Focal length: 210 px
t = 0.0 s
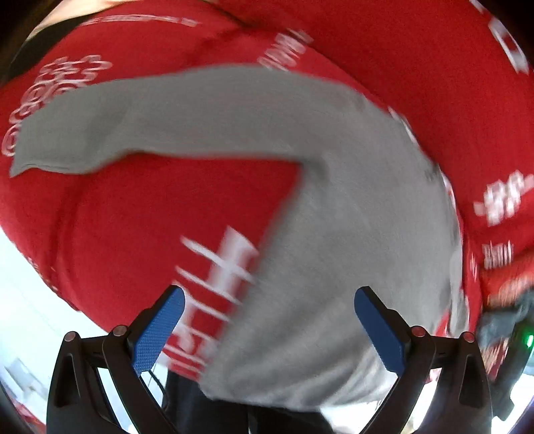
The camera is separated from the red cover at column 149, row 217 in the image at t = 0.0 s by 15.7 centimetres.
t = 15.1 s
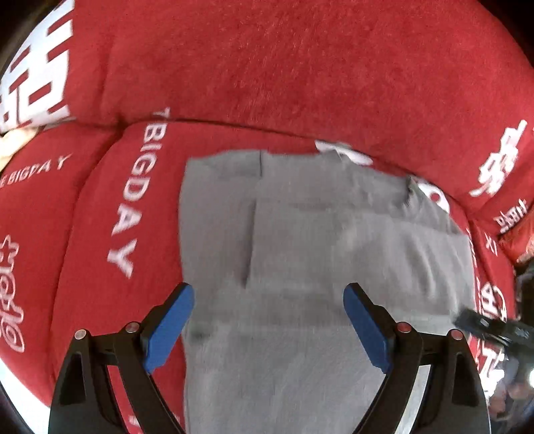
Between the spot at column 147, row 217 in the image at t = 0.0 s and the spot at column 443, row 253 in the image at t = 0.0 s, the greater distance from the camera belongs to the spot at column 443, row 253 in the image at t = 0.0 s.
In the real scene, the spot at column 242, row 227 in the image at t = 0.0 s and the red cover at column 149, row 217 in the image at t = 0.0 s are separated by 8.3 centimetres, point to point.
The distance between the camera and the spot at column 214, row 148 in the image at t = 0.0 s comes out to 17.0 centimetres.
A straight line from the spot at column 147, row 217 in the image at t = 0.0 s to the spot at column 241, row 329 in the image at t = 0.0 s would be 13.2 centimetres long.
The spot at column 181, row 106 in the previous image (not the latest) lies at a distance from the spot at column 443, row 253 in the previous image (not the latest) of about 46.6 centimetres.
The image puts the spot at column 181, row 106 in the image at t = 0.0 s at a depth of 16.6 centimetres.
